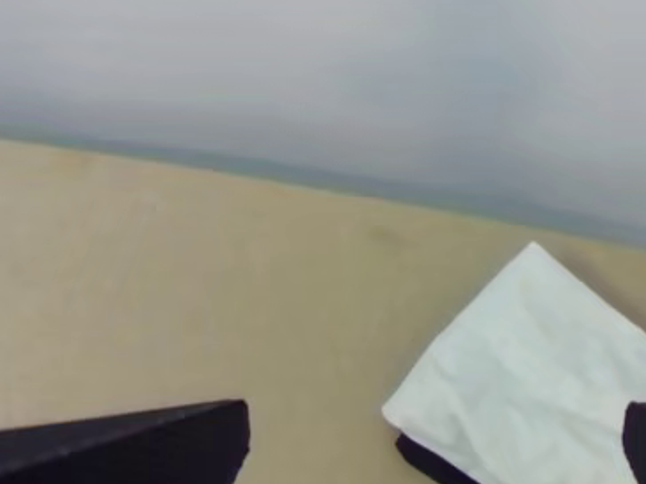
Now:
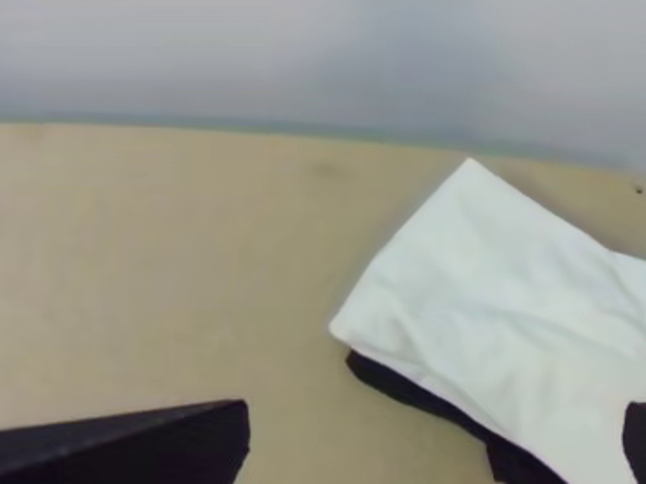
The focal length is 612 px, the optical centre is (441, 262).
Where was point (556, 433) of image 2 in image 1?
out of view
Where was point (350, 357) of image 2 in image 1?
[400, 440]
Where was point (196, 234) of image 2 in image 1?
[246, 293]
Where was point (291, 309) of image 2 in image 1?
[342, 383]
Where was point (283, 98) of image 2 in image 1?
[341, 149]
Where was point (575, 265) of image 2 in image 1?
[631, 365]
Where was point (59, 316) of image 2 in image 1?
[100, 366]
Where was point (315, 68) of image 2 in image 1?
[377, 123]
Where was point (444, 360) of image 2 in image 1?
[497, 459]
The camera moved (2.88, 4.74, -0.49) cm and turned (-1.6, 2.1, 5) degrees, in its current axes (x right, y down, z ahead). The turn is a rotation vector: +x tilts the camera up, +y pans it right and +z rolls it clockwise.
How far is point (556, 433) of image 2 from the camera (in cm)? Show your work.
Same point in image 1: out of view, so can't triangulate
Depth ≈ 35.1 cm
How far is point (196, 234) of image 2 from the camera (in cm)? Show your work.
Same point in image 1: (246, 293)
Lens distortion: too large to triangulate
Depth ≈ 45.8 cm
